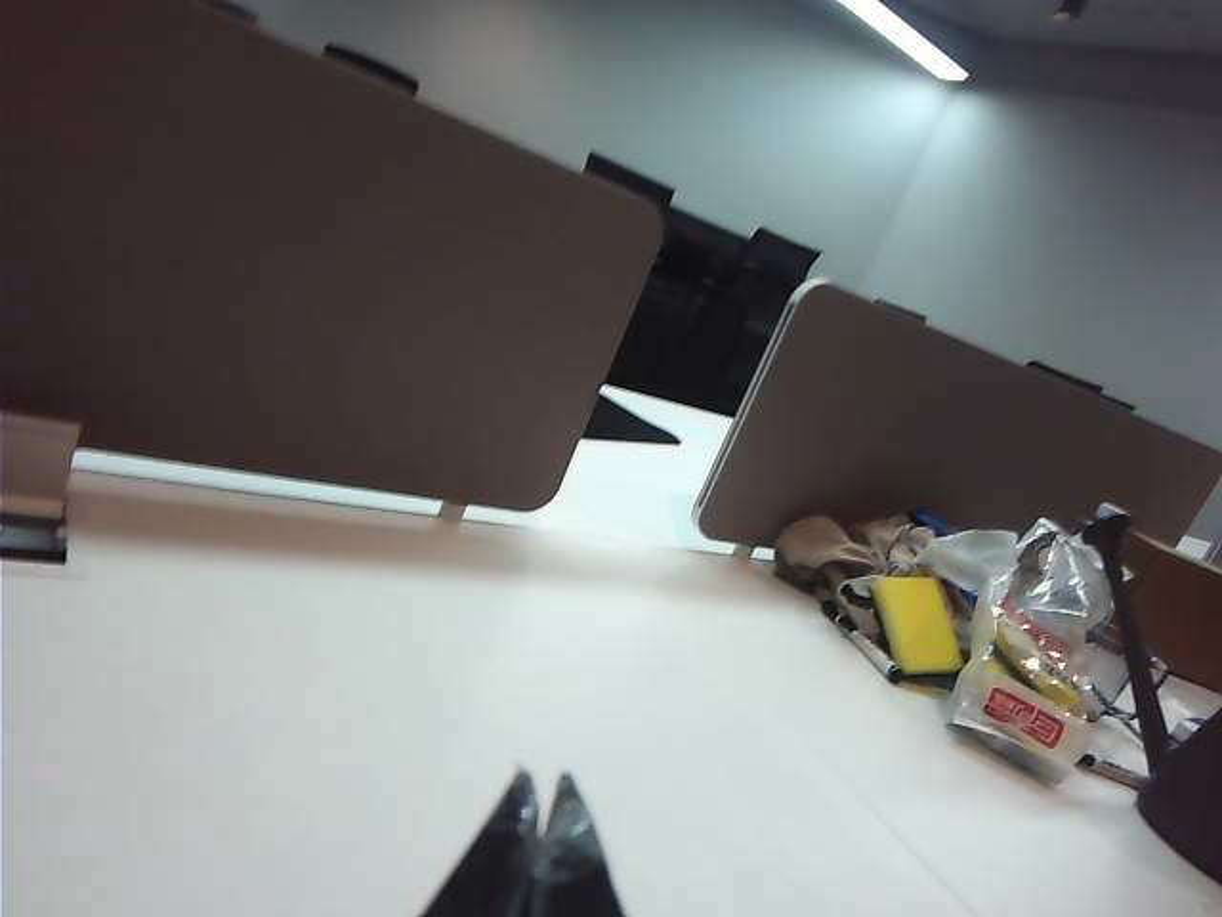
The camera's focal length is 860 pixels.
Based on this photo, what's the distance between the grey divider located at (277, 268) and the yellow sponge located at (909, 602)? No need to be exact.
70 cm
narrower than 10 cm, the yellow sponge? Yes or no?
yes
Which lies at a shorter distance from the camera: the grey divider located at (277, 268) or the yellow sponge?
the grey divider
